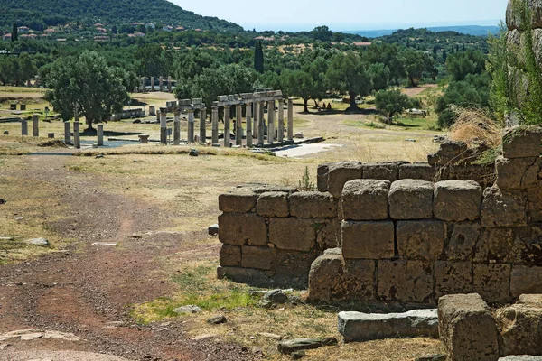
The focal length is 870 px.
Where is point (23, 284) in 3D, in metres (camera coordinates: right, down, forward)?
(-4.46, 1.88, 15.73)

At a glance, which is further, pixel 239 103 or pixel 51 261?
pixel 239 103

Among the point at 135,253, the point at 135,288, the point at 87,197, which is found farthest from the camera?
the point at 87,197

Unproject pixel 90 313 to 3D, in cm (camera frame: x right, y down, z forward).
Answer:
(-287, 212, 1388)

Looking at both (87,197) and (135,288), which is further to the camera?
(87,197)

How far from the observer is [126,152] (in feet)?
140

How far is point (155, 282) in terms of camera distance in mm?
16203

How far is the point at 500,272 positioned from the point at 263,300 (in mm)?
3819

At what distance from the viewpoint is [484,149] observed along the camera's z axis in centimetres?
1413

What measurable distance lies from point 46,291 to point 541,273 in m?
8.32

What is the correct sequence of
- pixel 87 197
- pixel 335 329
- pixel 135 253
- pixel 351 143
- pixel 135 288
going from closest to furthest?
pixel 335 329, pixel 135 288, pixel 135 253, pixel 87 197, pixel 351 143

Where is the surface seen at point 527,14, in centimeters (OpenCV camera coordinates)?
(398, -257, 1353)

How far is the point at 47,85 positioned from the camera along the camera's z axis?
6962cm

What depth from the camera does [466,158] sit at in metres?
14.1

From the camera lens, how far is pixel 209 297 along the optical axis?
15.1 m

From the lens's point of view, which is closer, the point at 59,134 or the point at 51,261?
the point at 51,261

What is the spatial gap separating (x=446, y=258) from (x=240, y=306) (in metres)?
3.41

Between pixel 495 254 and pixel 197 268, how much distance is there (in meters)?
6.60

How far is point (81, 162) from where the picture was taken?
38.7 metres

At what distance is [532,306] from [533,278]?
2.77 meters

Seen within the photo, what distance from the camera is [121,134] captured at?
66.4 meters

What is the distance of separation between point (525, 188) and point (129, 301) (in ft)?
22.1

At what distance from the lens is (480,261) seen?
43.4 feet
